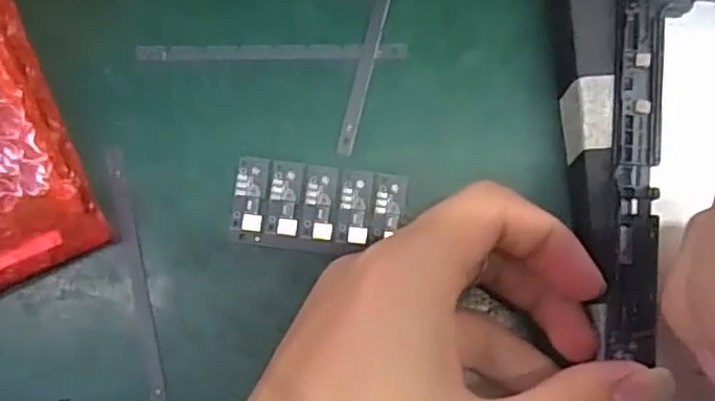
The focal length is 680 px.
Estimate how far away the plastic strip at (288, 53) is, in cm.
24.1
